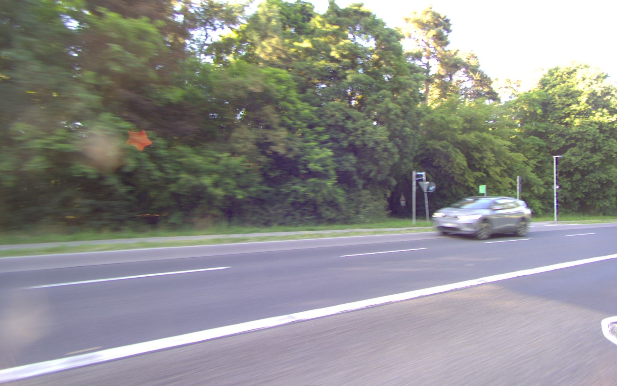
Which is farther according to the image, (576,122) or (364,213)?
(576,122)

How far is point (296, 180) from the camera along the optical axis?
659 inches

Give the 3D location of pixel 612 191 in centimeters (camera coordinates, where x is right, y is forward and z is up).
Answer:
(3383, 3542, 44)

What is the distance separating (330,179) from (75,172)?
35.4ft

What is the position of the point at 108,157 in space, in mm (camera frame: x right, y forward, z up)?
(-7961, 12463, 1442)

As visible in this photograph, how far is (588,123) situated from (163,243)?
126 ft

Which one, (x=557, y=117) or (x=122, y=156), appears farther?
(x=557, y=117)

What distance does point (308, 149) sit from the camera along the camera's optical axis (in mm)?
16881

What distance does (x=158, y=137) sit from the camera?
1264 cm

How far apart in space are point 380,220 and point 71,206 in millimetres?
15653

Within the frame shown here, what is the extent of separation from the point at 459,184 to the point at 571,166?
16.1 m

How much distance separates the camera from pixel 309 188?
55.2 ft

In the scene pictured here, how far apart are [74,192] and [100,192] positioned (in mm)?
1391

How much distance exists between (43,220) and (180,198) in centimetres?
487

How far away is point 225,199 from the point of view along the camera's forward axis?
49.0 feet

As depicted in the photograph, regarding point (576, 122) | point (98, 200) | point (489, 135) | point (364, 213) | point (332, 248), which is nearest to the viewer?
point (332, 248)

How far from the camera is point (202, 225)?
14.6m

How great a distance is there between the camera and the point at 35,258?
6732 millimetres

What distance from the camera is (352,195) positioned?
1992cm

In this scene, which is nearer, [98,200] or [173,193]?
[98,200]

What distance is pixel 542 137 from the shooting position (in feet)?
108

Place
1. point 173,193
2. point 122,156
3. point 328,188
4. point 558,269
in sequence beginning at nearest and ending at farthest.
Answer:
point 558,269, point 122,156, point 173,193, point 328,188

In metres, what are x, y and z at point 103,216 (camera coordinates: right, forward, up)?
(-8.22, 12.56, -0.80)
